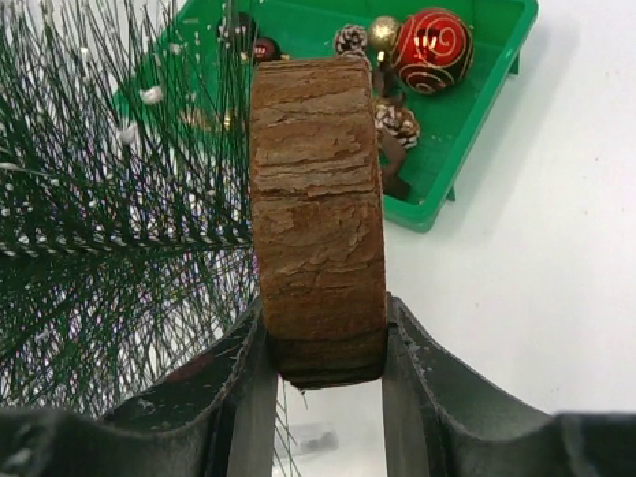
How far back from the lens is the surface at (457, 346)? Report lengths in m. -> The depth is 0.417 m.
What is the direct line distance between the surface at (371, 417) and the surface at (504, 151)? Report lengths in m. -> Roughly 0.452 m.
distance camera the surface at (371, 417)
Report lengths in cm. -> About 7.1 cm.
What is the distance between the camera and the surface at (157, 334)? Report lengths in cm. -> 16.5 cm from the camera.
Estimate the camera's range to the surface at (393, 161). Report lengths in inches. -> It's 18.3 in away.
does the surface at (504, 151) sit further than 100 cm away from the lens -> No
